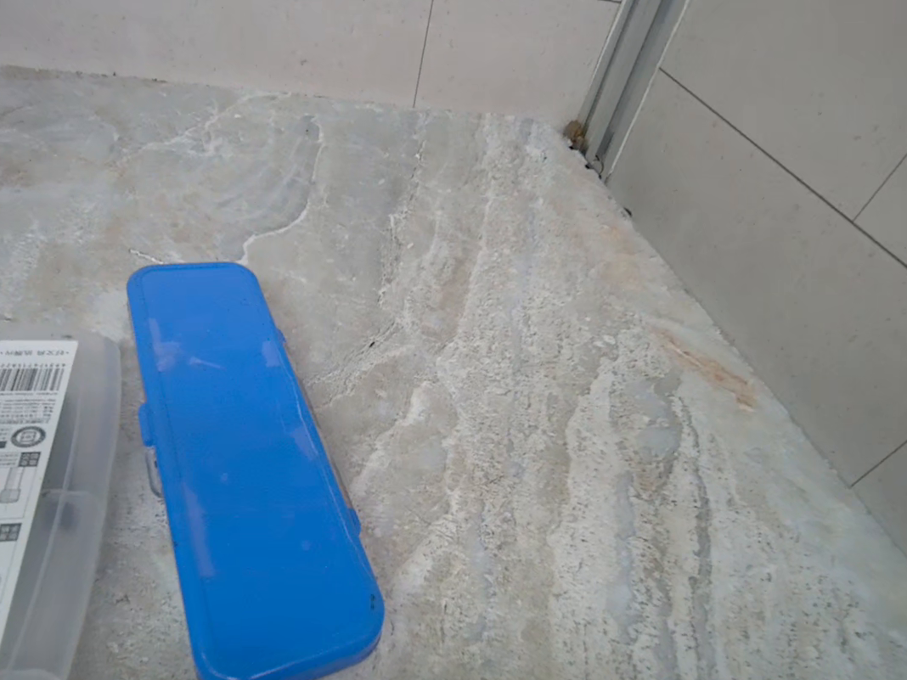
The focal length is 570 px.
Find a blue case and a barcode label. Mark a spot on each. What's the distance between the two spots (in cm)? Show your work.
Blue case: pixel (281, 597), depth ≈ 15.3 cm
Barcode label: pixel (15, 378), depth ≈ 18.4 cm
Gap in the image plane ≈ 10.7 cm
Depth gap = 18.4 − 15.3 = 3.1 cm
Total distance = √(gap in the image plane² + depth gap²) = √(10.7² + 3.1²) = 11.1 cm
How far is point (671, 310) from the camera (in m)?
0.316
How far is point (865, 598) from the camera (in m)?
0.208
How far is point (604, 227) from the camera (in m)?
0.363
